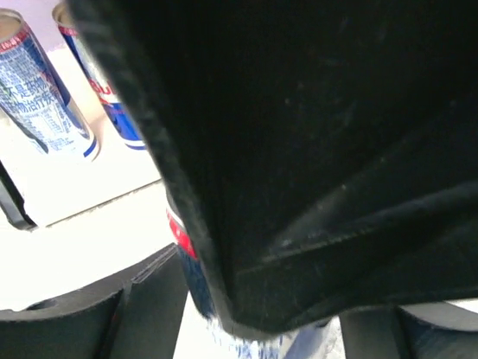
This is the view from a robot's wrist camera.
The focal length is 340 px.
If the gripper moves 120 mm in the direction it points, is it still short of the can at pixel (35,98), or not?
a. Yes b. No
a. Yes
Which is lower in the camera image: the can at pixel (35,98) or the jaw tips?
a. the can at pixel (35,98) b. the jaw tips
b. the jaw tips
